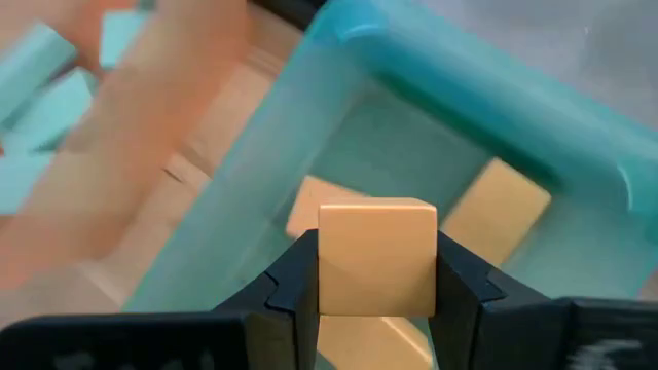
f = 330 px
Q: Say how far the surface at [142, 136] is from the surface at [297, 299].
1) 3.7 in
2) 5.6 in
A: 2) 5.6 in
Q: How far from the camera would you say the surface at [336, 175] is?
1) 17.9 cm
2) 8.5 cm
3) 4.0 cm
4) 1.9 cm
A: 1) 17.9 cm
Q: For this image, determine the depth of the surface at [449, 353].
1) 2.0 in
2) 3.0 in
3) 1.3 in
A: 2) 3.0 in
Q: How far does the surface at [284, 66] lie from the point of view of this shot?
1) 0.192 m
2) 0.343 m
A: 1) 0.192 m
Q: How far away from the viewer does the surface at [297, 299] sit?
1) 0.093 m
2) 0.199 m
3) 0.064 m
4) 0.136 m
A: 3) 0.064 m
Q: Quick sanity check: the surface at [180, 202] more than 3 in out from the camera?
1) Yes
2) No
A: 1) Yes
